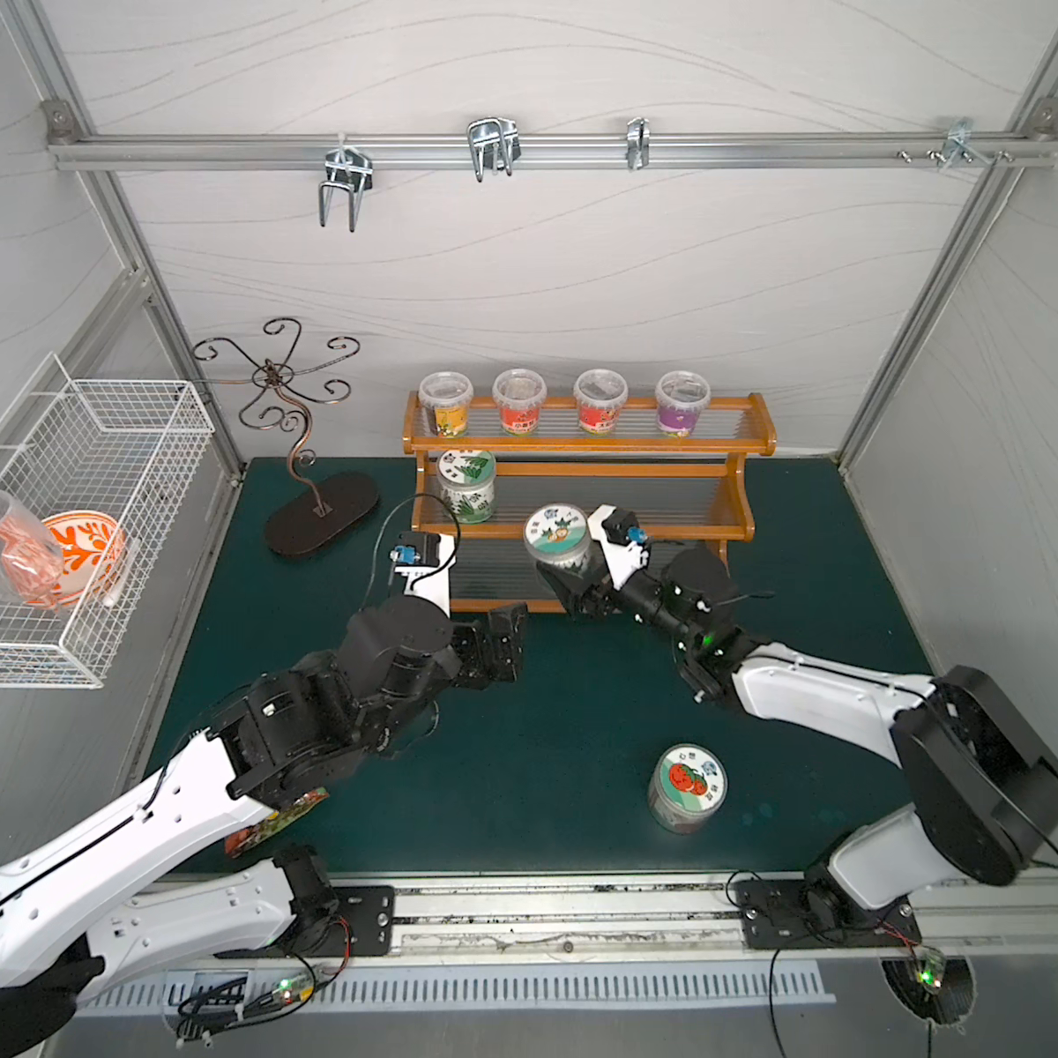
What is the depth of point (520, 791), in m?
0.847
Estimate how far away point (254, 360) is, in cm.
93.4
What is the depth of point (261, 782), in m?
0.422
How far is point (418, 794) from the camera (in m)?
0.852
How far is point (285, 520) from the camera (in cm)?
112.7
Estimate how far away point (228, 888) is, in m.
0.594
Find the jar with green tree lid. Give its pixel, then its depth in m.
(467, 475), 0.895 m
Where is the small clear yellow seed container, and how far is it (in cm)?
(446, 395), 82.8 cm
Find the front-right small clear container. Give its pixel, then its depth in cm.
(681, 394), 84.2 cm
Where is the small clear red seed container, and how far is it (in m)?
(519, 394), 0.837 m
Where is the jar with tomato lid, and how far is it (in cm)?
(688, 786), 77.2 cm
